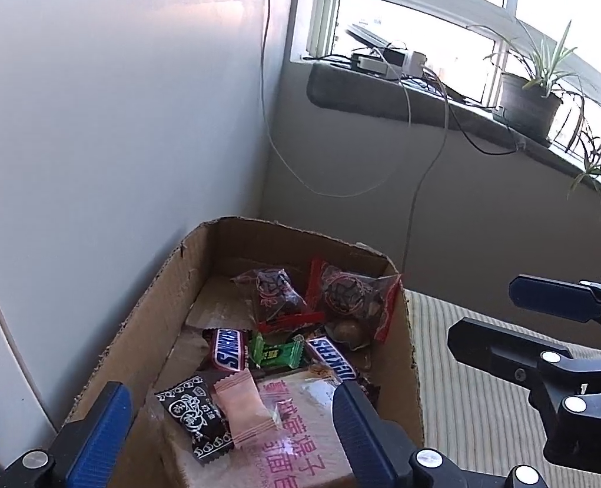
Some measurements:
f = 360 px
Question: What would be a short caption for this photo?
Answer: Wrapped snacks in a cardboard box

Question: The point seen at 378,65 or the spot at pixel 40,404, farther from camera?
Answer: The point seen at 378,65.

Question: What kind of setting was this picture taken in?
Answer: It is an indoor corner with pale walls and a bright window above a sill.

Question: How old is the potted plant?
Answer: Can't tell from the photo

